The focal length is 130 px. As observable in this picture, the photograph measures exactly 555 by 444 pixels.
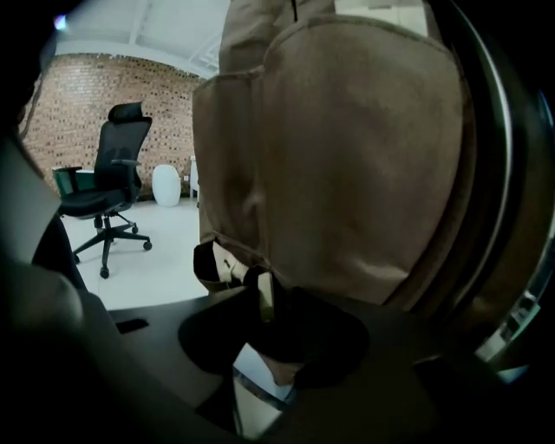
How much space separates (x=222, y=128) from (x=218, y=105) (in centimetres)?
2.9

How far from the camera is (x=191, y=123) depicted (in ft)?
5.827

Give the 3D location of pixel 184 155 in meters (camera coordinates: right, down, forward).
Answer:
(-1.712, -1.188, 1.950)

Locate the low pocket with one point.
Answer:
[205, 257]

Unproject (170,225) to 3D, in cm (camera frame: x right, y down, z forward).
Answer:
(-117.7, 4.9, 119.7)

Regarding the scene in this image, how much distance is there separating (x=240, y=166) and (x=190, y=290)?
2.626ft

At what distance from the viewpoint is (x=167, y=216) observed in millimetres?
1368

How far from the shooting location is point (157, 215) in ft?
4.304

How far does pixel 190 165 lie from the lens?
211.0 cm

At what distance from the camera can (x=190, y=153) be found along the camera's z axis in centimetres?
202.5

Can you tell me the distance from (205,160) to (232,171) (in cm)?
4.0

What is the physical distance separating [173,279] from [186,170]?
2.250 m

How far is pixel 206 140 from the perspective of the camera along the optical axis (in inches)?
4.68

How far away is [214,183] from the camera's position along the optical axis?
0.439 ft

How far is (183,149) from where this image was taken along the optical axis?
1890mm
